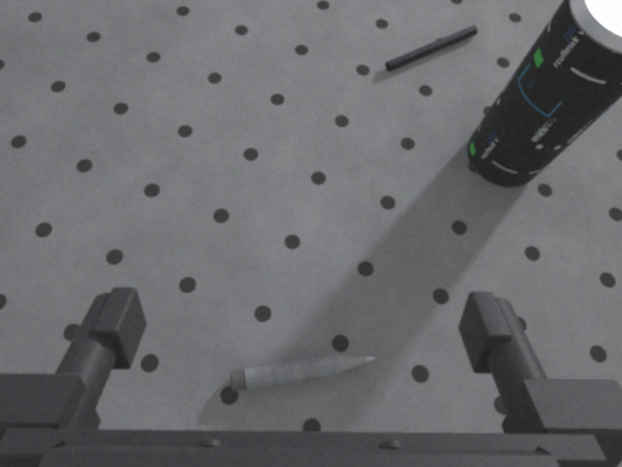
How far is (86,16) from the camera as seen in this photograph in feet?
1.178

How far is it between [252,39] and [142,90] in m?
0.095

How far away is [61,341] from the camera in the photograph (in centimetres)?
26.8

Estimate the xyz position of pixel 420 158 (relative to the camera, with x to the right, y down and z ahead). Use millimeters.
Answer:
(79, -54, 328)

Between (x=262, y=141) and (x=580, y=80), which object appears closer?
(x=580, y=80)

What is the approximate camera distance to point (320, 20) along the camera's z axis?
371mm

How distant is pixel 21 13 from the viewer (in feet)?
1.169

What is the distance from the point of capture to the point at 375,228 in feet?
1.004

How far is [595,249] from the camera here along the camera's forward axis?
31.0 cm

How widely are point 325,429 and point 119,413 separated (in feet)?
0.386

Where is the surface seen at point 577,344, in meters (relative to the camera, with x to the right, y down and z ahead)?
(0.167, 0.070, 0.285)

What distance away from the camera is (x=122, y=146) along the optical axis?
1.044 feet

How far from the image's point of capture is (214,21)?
14.34 inches

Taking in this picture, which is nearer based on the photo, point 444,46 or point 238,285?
point 238,285

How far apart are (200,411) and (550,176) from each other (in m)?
0.285

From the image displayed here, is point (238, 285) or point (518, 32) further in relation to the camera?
point (518, 32)

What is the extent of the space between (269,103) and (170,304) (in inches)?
6.40

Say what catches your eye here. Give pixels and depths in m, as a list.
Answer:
- can (561, 85): 0.231 m
